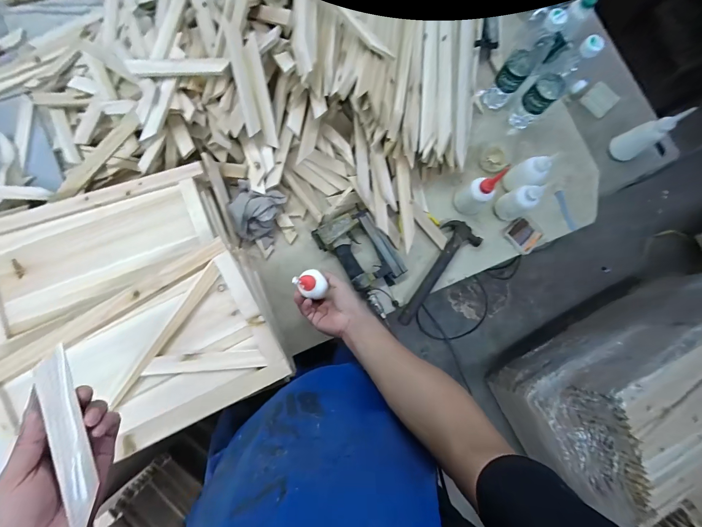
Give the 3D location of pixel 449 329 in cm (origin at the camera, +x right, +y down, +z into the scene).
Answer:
(44.7, 29.9, 135.8)

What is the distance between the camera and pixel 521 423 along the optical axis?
44.95 inches

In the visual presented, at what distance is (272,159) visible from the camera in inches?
25.02

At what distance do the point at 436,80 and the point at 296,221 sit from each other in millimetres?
435

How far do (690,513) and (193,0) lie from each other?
193.4 cm

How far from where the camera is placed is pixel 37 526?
281 millimetres

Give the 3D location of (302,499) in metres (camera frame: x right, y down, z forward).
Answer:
(-0.042, 0.203, 0.257)

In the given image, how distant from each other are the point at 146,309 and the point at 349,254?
1.269 ft

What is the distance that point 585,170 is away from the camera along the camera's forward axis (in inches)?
28.62

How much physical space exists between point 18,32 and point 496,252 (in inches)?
47.92

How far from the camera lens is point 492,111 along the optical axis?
0.770 metres

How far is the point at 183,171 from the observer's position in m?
0.590

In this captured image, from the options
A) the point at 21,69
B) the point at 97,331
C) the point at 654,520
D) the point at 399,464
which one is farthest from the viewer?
the point at 654,520

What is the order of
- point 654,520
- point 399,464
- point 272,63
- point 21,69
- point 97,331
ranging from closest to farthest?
point 399,464
point 97,331
point 272,63
point 21,69
point 654,520

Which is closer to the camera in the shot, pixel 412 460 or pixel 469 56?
pixel 412 460

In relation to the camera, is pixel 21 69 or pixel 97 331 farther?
pixel 21 69

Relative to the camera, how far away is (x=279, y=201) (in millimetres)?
658

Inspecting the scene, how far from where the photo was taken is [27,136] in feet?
2.220

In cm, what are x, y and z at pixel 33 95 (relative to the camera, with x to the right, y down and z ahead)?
(-70.9, -37.4, 66.7)

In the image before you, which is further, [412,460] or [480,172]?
[480,172]

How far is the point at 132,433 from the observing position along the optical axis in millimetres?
458

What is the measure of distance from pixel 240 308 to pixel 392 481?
34.0 centimetres

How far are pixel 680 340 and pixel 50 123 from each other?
173.6cm
